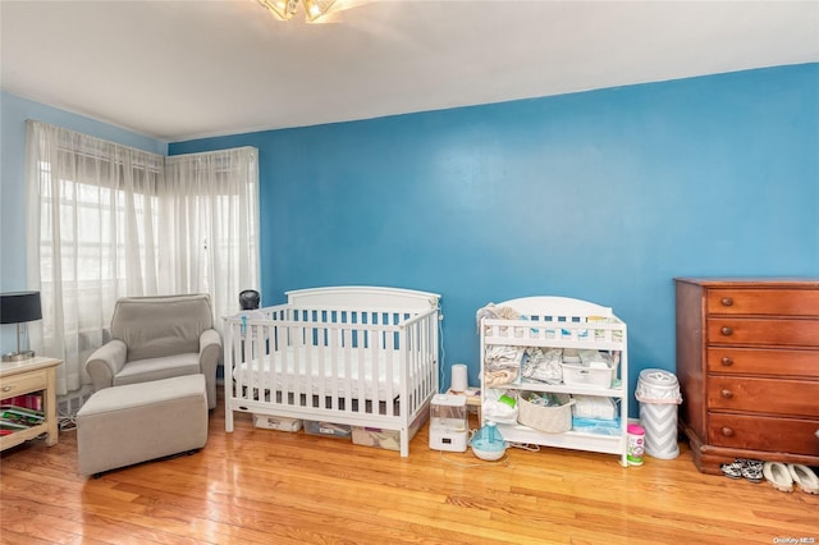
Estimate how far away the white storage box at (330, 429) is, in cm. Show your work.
Edge pixels: (303, 426), (351, 433)
Physical size ≈ 34.1 cm
Size in pixels = √((351 − 303)² + (433 − 426)²) = 49 px
Focal length ≈ 390 px
Distance = focal length × physical size ÷ size in pixels = 390 × 34.1 ÷ 49 = 271.4 cm
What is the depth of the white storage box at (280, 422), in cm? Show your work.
Edge pixels: (252, 420), (302, 426)
Physical size ≈ 35.9 cm
Size in pixels = √((302 − 252)² + (426 − 420)²) = 50 px
Distance = focal length × physical size ÷ size in pixels = 390 × 35.9 ÷ 50 = 280.0 cm
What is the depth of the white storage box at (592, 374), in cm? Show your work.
Edge pixels: (562, 375), (615, 375)
Physical size ≈ 32.1 cm
Size in pixels = 615 − 562 = 53 px
Distance = focal length × physical size ÷ size in pixels = 390 × 32.1 ÷ 53 = 236.2 cm
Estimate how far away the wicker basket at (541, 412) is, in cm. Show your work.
Edge pixels: (518, 412), (572, 412)
Physical size ≈ 32.8 cm
Size in pixels = 572 − 518 = 54 px
Distance = focal length × physical size ÷ size in pixels = 390 × 32.8 ÷ 54 = 236.9 cm
